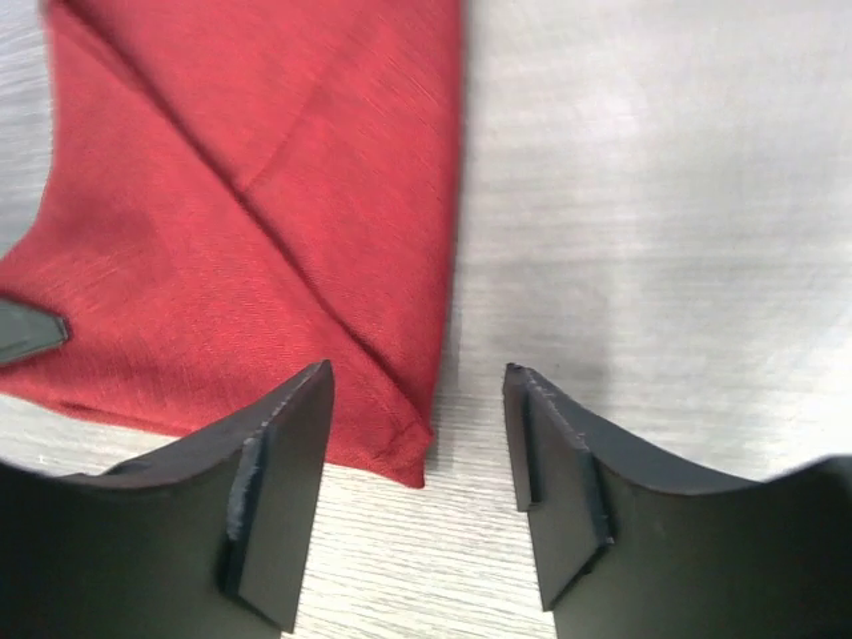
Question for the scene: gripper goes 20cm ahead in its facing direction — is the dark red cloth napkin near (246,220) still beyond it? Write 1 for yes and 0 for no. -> 0
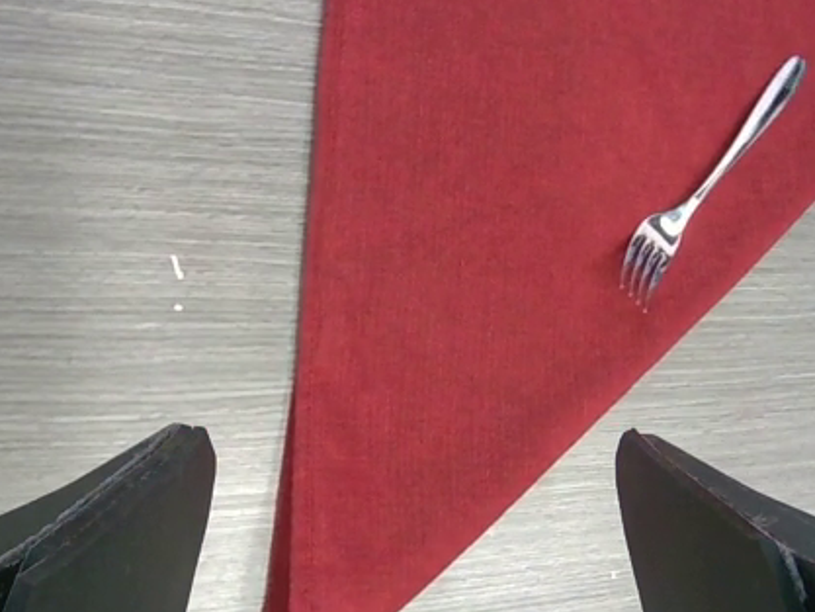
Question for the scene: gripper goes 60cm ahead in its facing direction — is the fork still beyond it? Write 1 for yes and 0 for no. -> 0
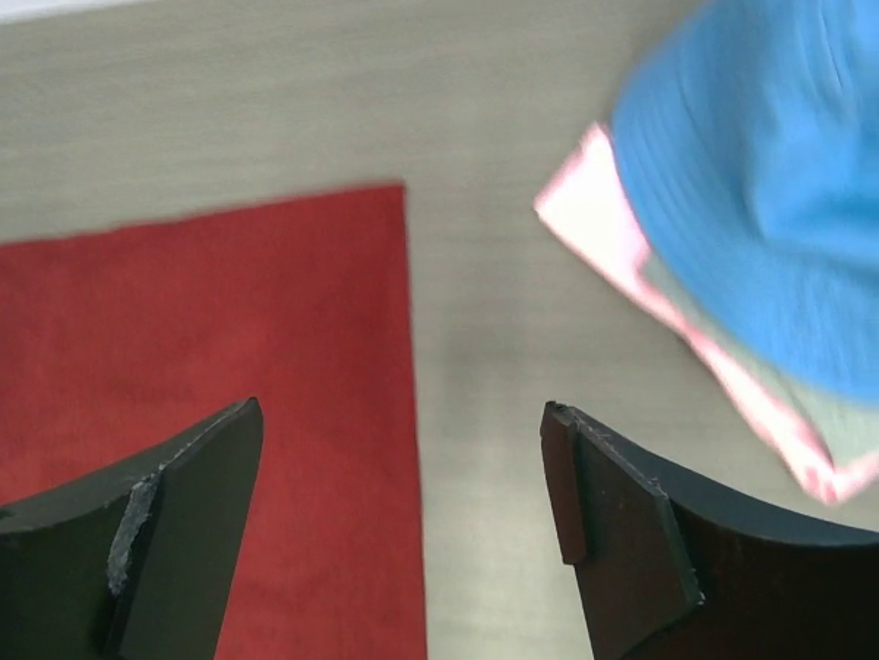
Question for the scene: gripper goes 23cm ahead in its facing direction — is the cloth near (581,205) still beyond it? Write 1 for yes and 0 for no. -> 0
